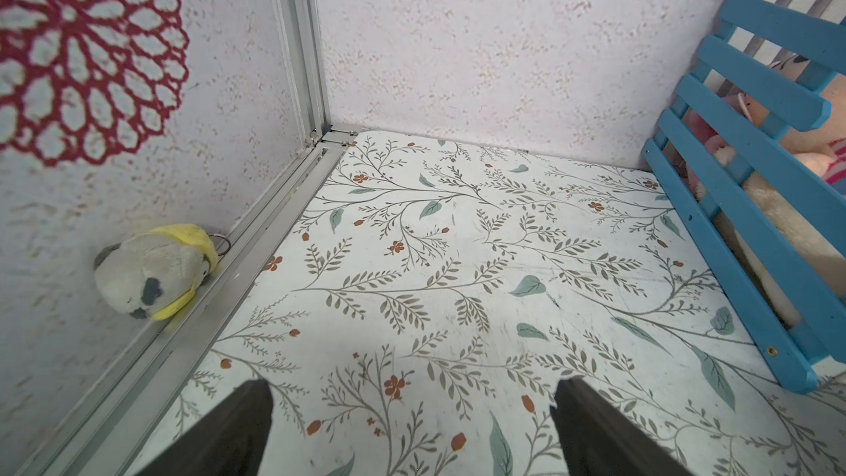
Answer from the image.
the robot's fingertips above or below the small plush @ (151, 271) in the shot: below
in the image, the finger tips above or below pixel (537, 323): below
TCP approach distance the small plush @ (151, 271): 122 millimeters
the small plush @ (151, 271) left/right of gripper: left
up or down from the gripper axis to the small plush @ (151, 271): down
